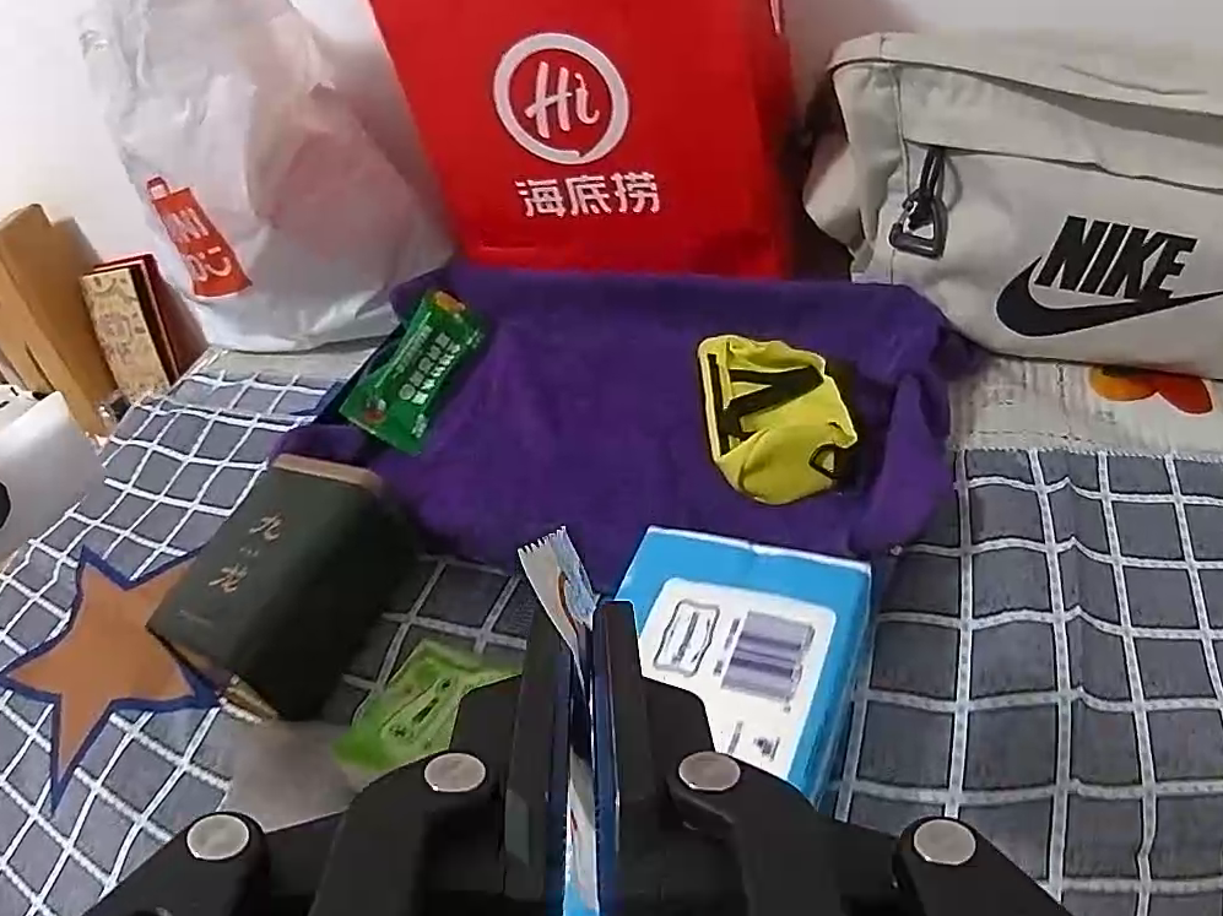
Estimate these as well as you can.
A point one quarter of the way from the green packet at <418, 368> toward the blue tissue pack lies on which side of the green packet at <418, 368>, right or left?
right
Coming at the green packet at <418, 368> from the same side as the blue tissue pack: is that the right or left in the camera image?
right
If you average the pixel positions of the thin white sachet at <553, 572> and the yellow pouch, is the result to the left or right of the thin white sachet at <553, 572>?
right
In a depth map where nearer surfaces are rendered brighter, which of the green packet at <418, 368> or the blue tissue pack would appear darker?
the green packet
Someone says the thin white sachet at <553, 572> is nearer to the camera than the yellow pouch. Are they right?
yes
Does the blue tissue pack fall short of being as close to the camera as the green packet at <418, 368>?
no
